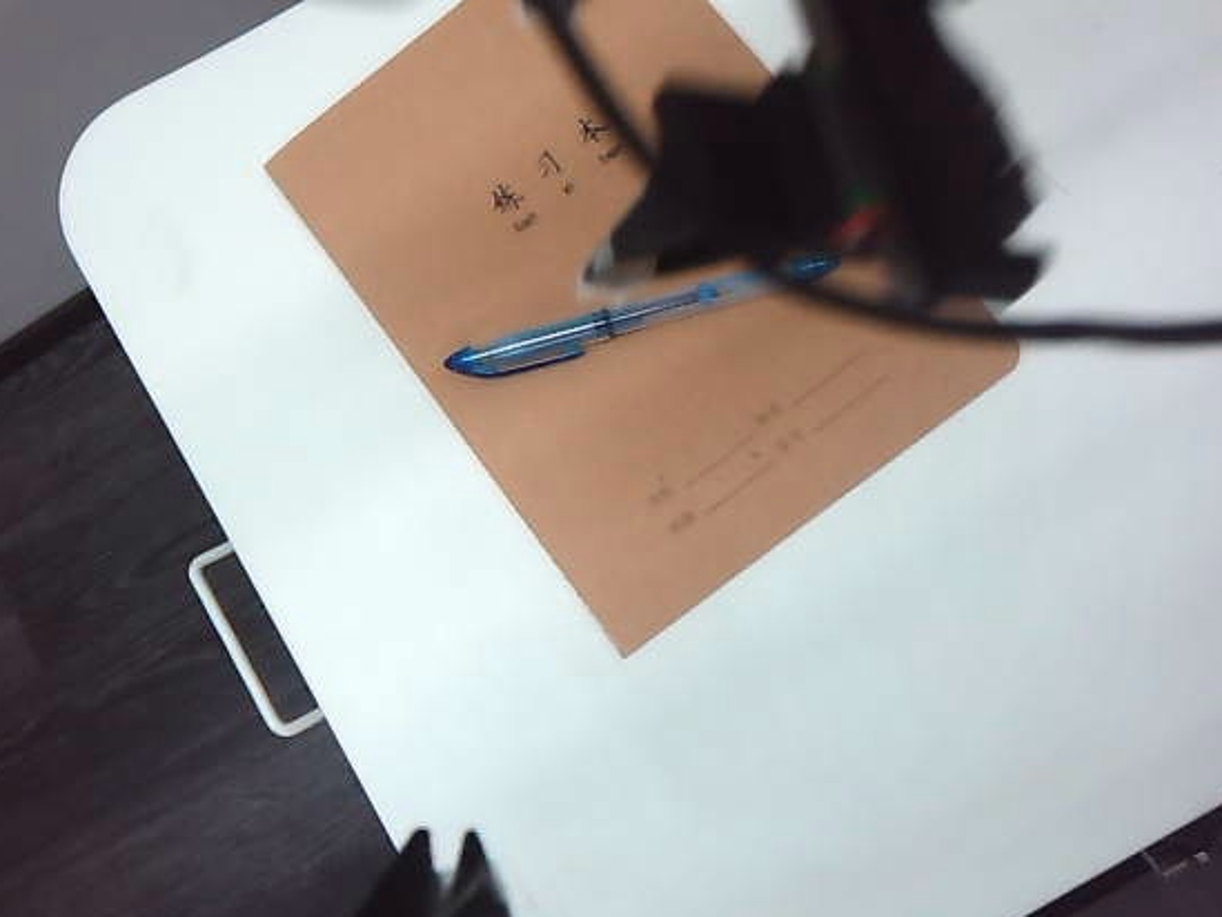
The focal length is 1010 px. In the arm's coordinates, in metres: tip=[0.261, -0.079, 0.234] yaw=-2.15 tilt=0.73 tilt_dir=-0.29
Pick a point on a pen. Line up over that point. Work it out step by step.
Pen: pixel (553, 341)
Going straight down, the gripper lands at: (704, 713)
Error right in the image ≈ -0.054 m
Error up in the image ≈ 0.138 m
Image right, in the arm's axes = (cos(yaw), sin(yaw)) = (cos(-2.15), sin(-2.15)) = (-0.547, -0.837)
Image up, in the arm's axes = (-sin(yaw), cos(yaw)) = (0.837, -0.547)
Move = error right × image right + error up × image up = -0.054 × (-0.547, -0.837) + 0.138 × (0.837, -0.547) = (0.145, -0.030) m
New position = tip + move = (0.261, -0.079) + (0.145, -0.030) = (0.406, -0.109) m
Distance to move = √(0.145² + (-0.030)²) = 0.148 m
Already lined up (within 0.02 m)? 0.148 ≥ 0.02, so no
